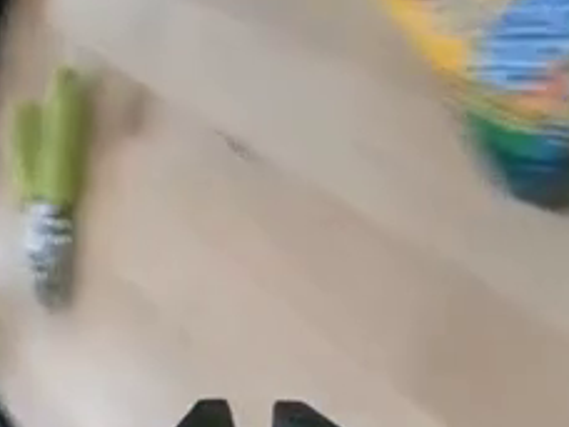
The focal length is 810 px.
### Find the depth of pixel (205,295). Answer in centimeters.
It's roughly 37 centimeters from the lens.

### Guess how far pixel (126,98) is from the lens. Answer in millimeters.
Approximately 434 millimeters.

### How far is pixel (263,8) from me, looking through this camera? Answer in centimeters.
Roughly 36 centimeters from the viewpoint.

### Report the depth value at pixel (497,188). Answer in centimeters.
The camera is 27 centimeters from pixel (497,188).

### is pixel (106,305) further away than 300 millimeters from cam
Yes.

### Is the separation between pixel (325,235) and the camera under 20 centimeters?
No.

